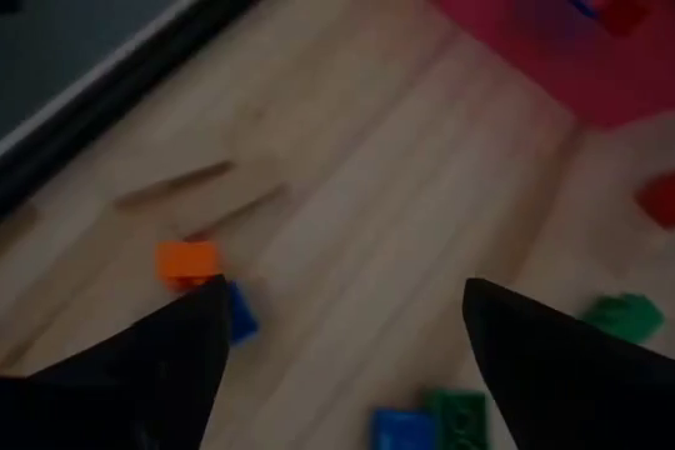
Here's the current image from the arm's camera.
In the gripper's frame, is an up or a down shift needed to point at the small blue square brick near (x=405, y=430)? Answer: down
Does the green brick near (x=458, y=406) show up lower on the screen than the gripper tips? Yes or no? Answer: yes
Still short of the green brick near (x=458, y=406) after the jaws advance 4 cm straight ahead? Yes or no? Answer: yes
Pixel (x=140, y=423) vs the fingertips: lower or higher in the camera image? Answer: lower
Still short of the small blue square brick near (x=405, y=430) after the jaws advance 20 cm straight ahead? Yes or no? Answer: no
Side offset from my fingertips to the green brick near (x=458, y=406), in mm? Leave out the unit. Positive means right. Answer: +69
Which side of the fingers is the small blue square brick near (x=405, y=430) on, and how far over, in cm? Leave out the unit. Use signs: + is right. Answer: +3.8
